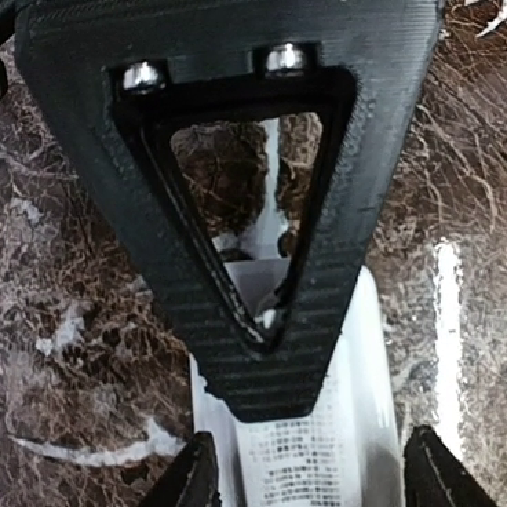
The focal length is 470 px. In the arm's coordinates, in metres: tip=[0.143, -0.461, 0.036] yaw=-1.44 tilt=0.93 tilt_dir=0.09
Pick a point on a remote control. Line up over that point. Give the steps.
Remote control: at (317, 453)
Where the gripper would land: (313, 450)
Gap right in the picture ≈ 0.001 m
Gap up in the picture ≈ 0.000 m
Picture right, in the arm's axes = (cos(yaw), sin(yaw)) = (cos(-1.44), sin(-1.44)) = (0.130, -0.991)
Picture up, in the arm's axes = (-sin(yaw), cos(yaw)) = (0.991, 0.130)
Move = gap right · picture right + gap up · picture up = 0.001 · (0.130, -0.991) + 0.000 · (0.991, 0.130) = (0.000, -0.001) m
New position = tip + move = (0.143, -0.461) + (0.000, -0.001) = (0.143, -0.462) m
Distance to move = √(0.000² + (-0.001)²) = 0.001 m
Lined up already (within 0.02 m)? 0.001 < 0.02, so yes
